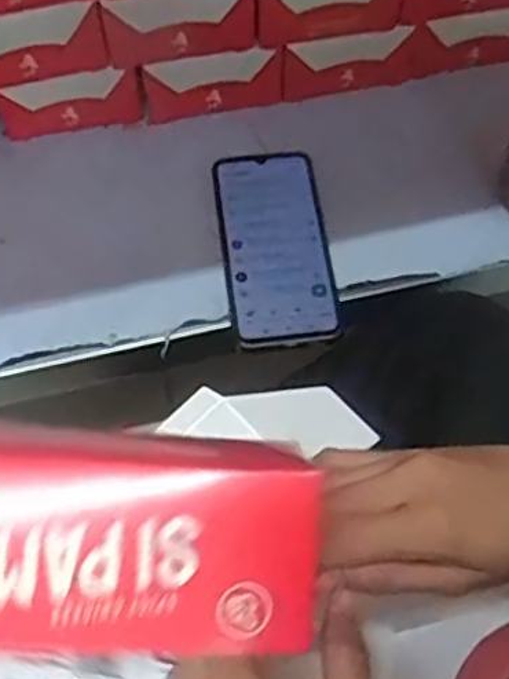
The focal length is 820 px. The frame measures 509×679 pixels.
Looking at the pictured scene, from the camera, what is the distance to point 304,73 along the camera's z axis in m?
0.68

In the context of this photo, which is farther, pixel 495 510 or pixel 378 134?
pixel 378 134

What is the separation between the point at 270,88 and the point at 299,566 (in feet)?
1.66

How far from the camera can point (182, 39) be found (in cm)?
62.4

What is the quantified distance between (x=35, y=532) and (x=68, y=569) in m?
0.02

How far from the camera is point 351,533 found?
0.32 meters

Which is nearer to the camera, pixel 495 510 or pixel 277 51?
pixel 495 510

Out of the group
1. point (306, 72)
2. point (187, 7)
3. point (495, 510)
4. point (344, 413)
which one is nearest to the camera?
point (495, 510)

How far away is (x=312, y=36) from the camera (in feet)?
2.15

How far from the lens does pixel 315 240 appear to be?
2.040 ft

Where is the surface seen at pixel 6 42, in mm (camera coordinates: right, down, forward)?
(-175, -209, 588)

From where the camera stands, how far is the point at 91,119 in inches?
26.49

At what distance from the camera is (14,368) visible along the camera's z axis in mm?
580

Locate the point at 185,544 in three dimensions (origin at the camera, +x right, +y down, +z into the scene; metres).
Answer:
(-0.022, 0.065, 0.258)

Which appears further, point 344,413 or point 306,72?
point 306,72

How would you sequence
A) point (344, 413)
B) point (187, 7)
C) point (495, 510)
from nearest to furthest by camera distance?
point (495, 510), point (344, 413), point (187, 7)

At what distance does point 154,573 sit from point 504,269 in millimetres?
458

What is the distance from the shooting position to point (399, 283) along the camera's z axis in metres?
0.62

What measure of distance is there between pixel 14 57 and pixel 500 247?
15.30 inches

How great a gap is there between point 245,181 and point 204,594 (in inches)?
17.04

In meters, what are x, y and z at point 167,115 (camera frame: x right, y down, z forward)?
(-0.072, -0.183, 0.682)

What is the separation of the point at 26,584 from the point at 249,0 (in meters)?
0.49

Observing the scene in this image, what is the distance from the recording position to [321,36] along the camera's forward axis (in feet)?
2.16
